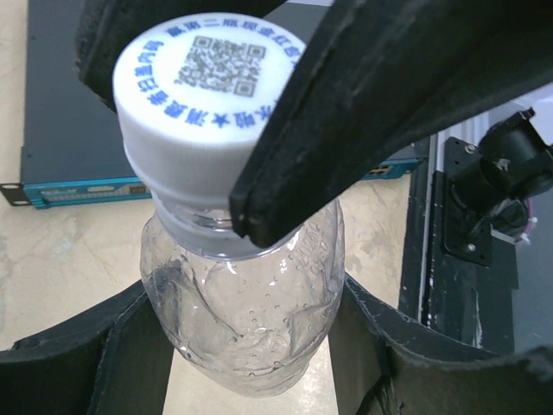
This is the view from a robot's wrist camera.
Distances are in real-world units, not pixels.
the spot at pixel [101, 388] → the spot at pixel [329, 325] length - 6.2 cm
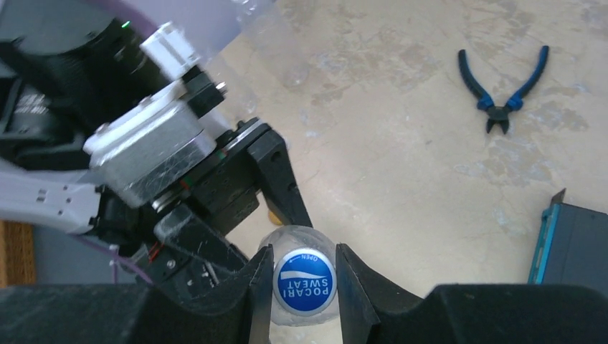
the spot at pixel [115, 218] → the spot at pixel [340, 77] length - 43.1 cm
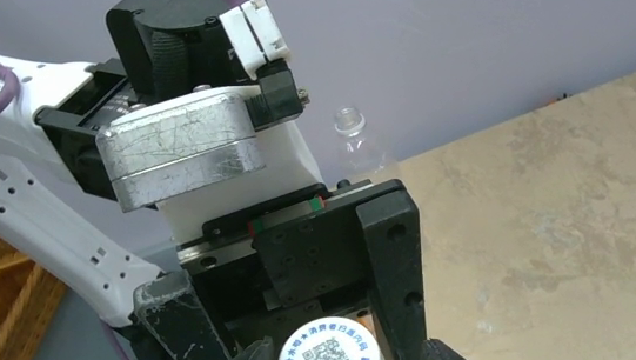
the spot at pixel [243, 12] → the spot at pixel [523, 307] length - 46.7 cm
